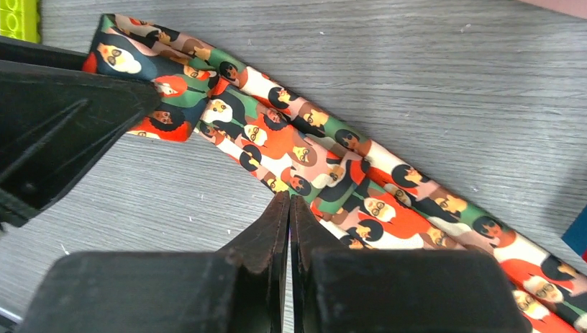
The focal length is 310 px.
Operator: I want the one farther from the camera, point 162,173 or point 563,75.
1) point 563,75
2) point 162,173
Robot: 2
Operator: which is deeper point 196,106 or point 502,223
1) point 196,106
2) point 502,223
Robot: 1
Operator: Give the depth of point 519,266 relative to the camera.
1) 25.6 inches
2) 6.1 inches
3) 12.5 inches
Robot: 2
Operator: Report the point-to-point distance between point 563,75 and point 196,106.
1) 5.2 inches
2) 7.4 inches
Robot: 2
Operator: What distance is point 1,158 from the camera at?
1) 2.8 inches
2) 4.8 inches
Robot: 2
